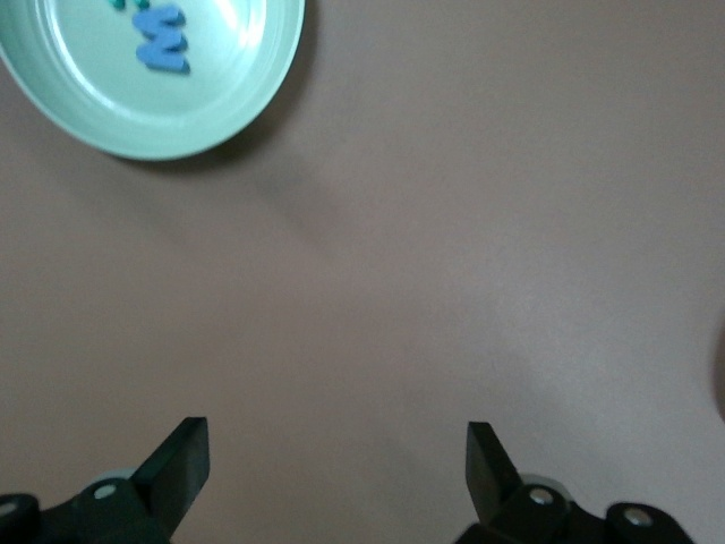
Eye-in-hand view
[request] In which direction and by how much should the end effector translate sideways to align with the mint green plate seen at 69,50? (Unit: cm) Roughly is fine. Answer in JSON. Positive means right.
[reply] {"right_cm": -19}
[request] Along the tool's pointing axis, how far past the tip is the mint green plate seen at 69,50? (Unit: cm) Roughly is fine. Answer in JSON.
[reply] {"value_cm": 14}
